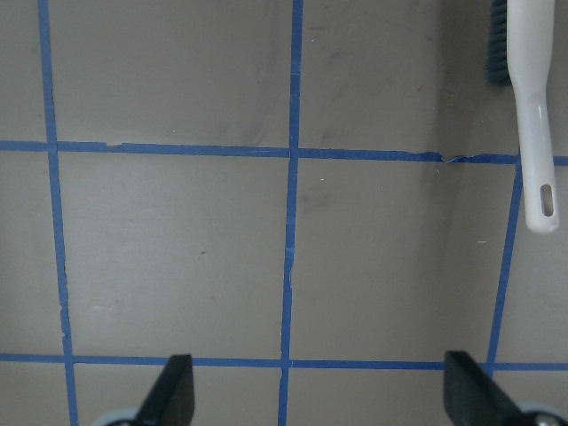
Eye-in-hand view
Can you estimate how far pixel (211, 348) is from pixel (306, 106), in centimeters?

28.8 cm

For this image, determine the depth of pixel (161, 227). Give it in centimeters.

43.7 cm

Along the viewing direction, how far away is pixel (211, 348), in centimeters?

46.7 cm

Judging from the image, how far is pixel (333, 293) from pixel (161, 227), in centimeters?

20.0 cm

